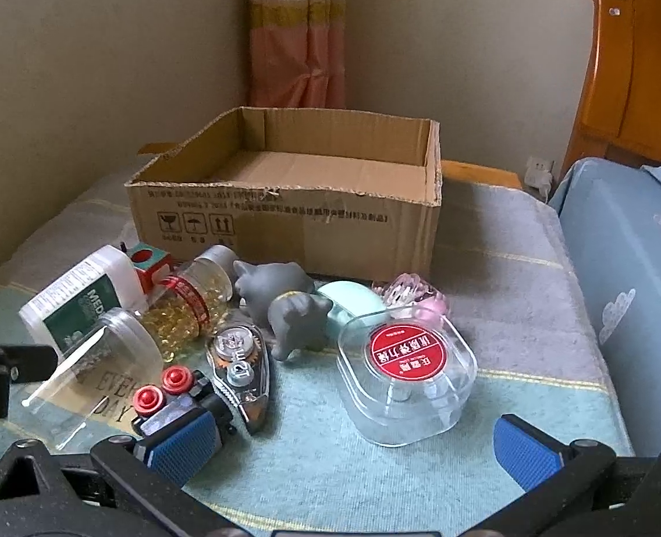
Of the spot at pixel (356,80) and the spot at pixel (375,505), nearest the camera position is the spot at pixel (375,505).
The distance between the lens and the spot at pixel (524,221) is 44.8 centimeters.
The spot at pixel (123,481) sits 6.8 centimeters from the camera.
The spot at pixel (459,193) appears at a camera distance of 49.3 centimeters.
